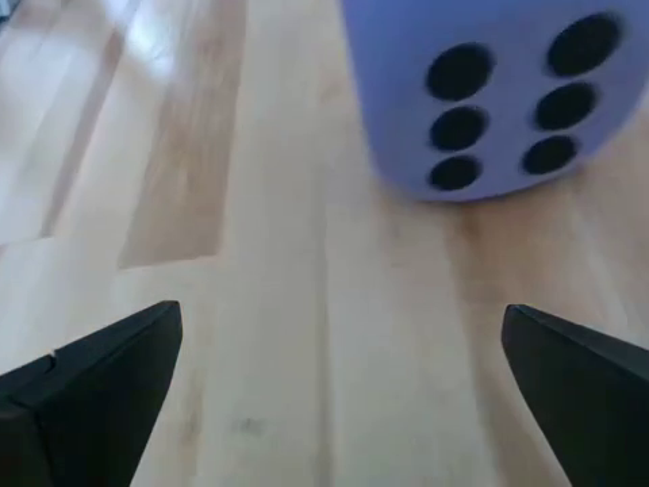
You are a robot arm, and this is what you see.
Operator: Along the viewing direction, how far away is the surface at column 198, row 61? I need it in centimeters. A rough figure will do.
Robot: 26cm
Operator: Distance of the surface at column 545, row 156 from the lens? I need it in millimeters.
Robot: 137mm
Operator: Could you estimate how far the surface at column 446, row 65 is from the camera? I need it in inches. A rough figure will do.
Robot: 4in
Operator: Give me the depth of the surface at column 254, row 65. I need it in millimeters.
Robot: 247mm
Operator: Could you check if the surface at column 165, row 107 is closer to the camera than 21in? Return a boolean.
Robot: True
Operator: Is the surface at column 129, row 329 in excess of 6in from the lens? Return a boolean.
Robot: False
